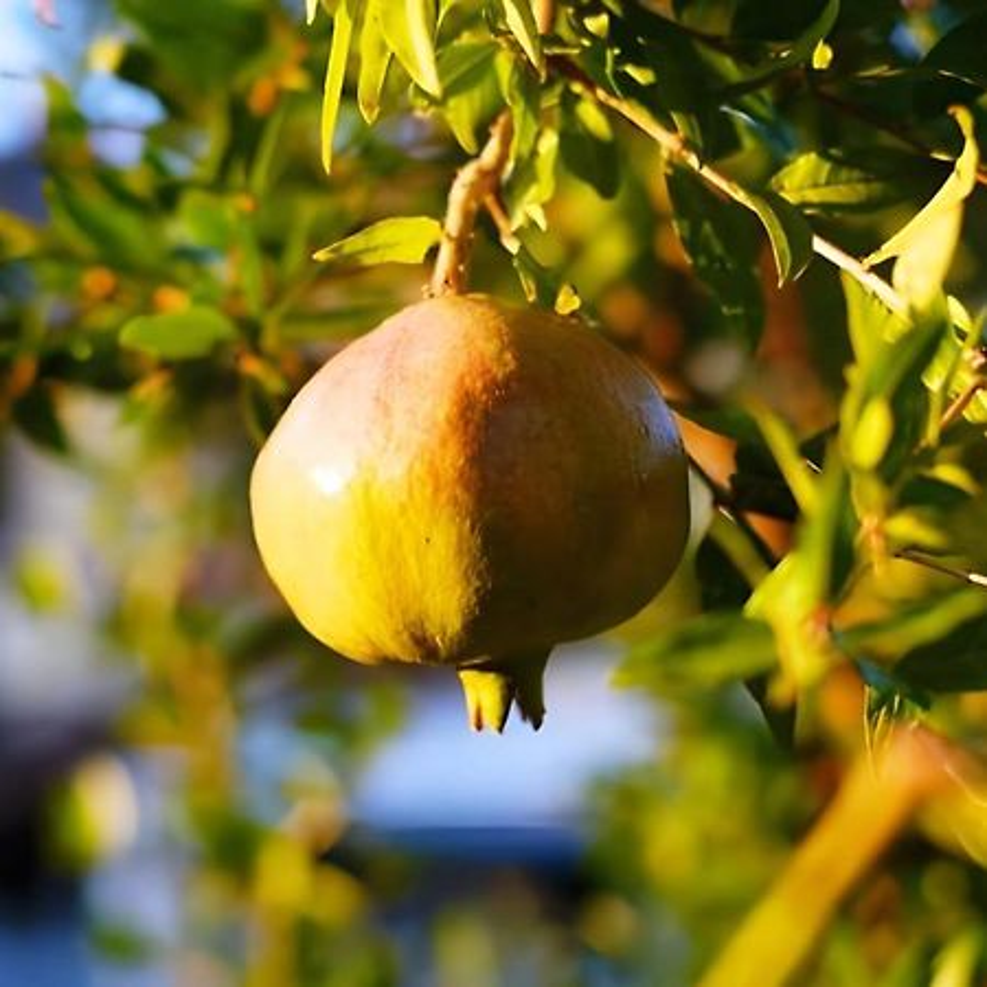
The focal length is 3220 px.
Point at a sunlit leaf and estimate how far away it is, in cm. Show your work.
Pixel: (937, 216)
Opposite edges: (904, 277), (972, 119)
Apparent size = sqrt((972 - 904)**2 + (277 - 119)**2) = 172 px
Real size ~ 3.0 cm
Distance = focal length * real size / apparent size = 3220 * 3.0 / 172 = 56.2 cm
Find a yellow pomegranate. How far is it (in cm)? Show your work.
Pixel: (470, 494)
Opposite edges: (255, 534), (681, 455)
Apparent size = sqrt((681 - 255)**2 + (534 - 455)**2) = 433 px
Real size ~ 7.8 cm
Distance = focal length * real size / apparent size = 3220 * 7.8 / 433 = 58.0 cm
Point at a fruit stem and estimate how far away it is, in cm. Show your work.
Pixel: (468, 207)
Opposite edges: (437, 295), (505, 110)
Apparent size = sqrt((505 - 437)**2 + (295 - 110)**2) = 197 px
Real size ~ 3.8 cm
Distance = focal length * real size / apparent size = 3220 * 3.8 / 197 = 62.1 cm
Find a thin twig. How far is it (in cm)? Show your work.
Pixel: (727, 183)
Opposite edges: (560, 64), (906, 310)
Apparent size = sqrt((906 - 560)**2 + (310 - 64)**2) = 425 px
Real size ~ 8.2 cm
Distance = focal length * real size / apparent size = 3220 * 8.2 / 425 = 62.1 cm
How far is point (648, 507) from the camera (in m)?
0.580
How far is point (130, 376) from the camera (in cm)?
82.3
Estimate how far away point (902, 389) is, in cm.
53.3
